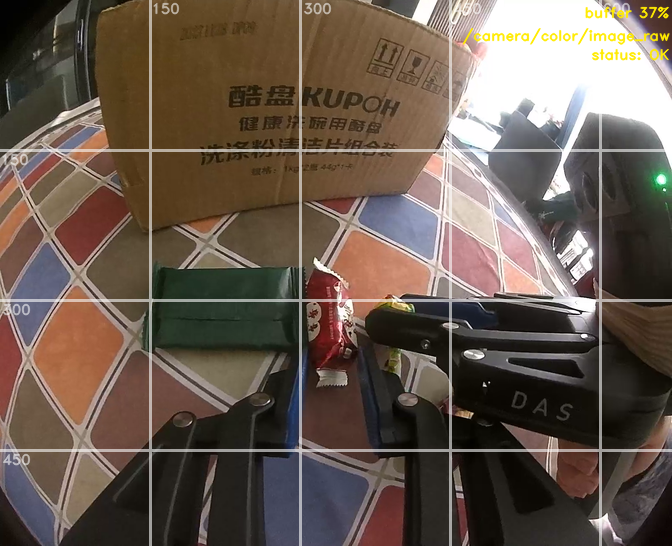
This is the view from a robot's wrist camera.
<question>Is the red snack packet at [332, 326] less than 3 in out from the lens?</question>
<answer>no</answer>
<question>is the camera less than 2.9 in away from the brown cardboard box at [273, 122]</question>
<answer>no</answer>
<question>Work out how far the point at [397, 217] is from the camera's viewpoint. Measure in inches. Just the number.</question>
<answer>8.3</answer>
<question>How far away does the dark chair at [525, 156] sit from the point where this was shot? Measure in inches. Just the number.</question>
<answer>35.1</answer>
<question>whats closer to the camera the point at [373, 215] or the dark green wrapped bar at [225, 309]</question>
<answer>dark green wrapped bar at [225, 309]</answer>
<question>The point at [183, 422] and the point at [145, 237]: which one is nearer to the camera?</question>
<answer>point at [183, 422]</answer>
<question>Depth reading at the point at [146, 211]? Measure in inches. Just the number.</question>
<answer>5.0</answer>
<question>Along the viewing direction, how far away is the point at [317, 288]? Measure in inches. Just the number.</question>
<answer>5.2</answer>
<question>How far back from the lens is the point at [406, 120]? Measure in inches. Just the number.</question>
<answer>5.7</answer>
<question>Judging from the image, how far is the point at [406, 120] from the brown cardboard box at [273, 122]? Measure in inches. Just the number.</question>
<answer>3.6</answer>
